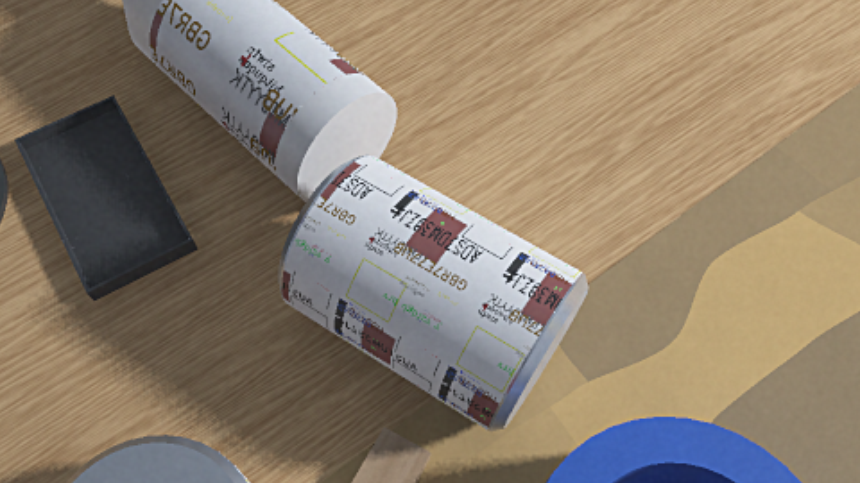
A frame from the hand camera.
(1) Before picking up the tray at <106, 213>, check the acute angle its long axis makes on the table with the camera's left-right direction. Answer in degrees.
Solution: 58
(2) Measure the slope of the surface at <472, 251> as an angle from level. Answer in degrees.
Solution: 12
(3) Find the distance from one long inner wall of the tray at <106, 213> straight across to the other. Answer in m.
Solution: 0.05
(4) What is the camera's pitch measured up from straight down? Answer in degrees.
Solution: 28
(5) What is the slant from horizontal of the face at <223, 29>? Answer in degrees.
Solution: 15
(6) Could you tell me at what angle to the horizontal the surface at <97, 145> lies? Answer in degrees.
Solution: 0
